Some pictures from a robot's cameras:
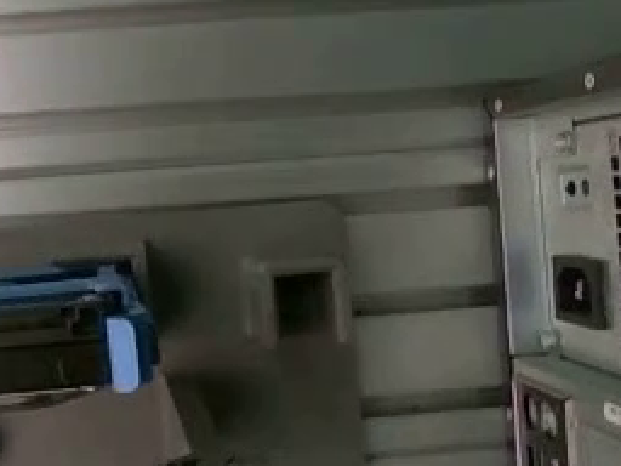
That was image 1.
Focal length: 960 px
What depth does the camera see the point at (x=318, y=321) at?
Roughly 0.357 m.
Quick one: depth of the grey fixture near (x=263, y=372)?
Roughly 0.374 m.
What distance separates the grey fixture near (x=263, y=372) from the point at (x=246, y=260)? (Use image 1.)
Roughly 0.043 m.
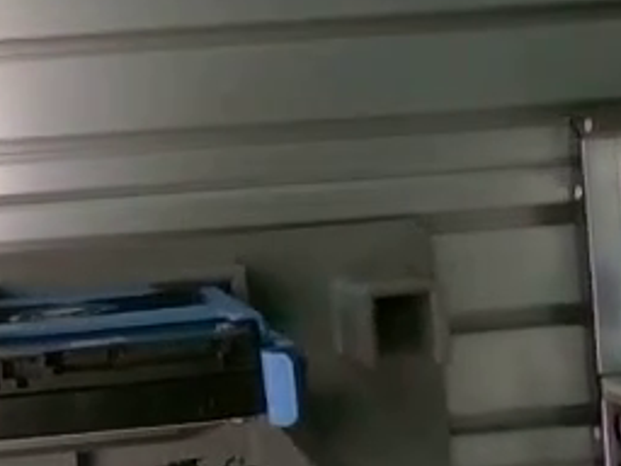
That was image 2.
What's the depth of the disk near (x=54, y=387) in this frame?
Roughly 0.215 m.
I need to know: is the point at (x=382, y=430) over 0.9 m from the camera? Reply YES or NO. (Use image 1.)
NO.
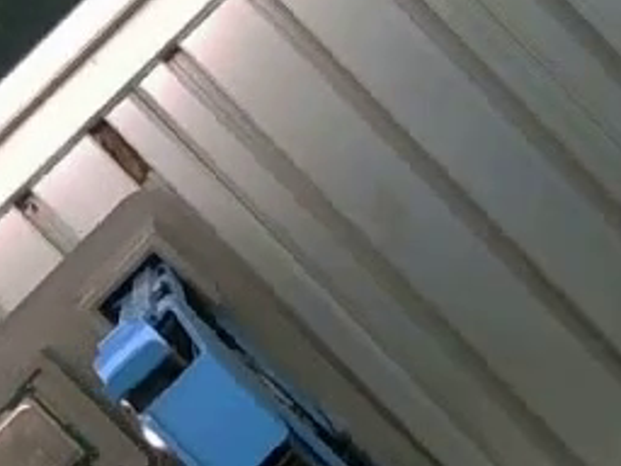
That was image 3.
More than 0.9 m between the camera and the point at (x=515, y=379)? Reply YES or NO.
NO.
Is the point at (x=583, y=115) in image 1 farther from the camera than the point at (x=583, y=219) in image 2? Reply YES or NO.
NO.
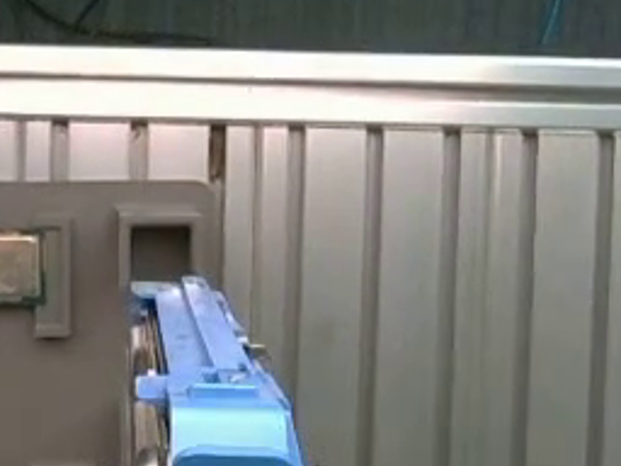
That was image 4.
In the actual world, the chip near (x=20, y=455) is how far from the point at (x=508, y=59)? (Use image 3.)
Roughly 0.236 m.
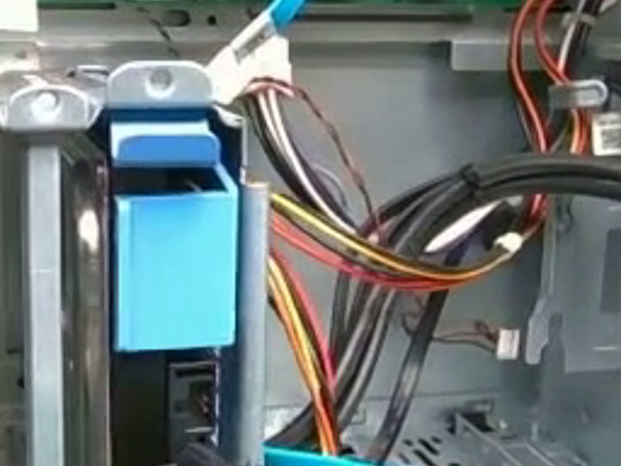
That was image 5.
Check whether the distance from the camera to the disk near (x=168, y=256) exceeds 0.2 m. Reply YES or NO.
NO.
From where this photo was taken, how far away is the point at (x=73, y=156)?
Roughly 0.159 m.
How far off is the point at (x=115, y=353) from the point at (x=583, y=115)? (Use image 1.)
Roughly 0.204 m.
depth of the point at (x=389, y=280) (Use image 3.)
Roughly 0.382 m.
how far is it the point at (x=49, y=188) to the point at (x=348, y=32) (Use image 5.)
Roughly 0.187 m.
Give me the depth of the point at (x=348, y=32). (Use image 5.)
Roughly 0.321 m.
